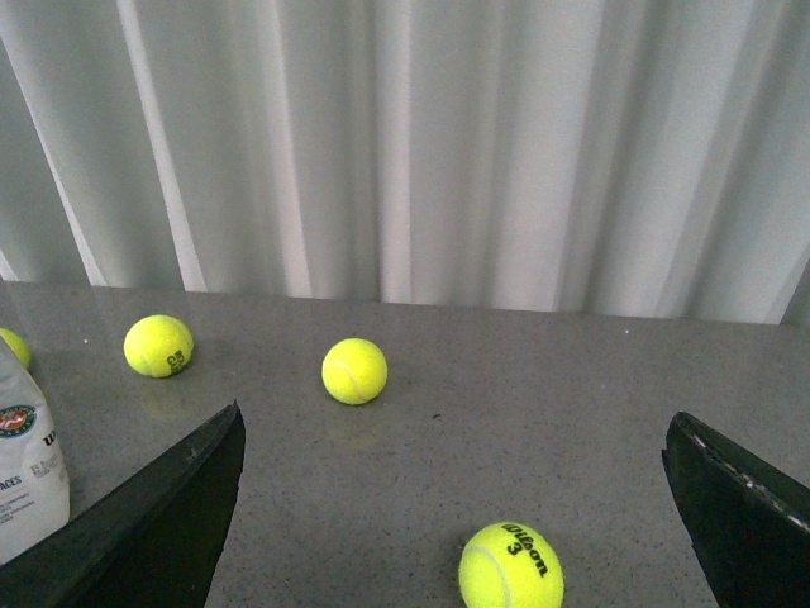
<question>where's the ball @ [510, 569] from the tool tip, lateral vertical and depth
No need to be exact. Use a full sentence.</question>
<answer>The move is 55 mm right, 215 mm down and 106 mm forward.</answer>
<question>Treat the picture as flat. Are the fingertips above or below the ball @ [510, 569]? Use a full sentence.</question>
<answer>In the picture, the fingertips are above the ball @ [510, 569].</answer>
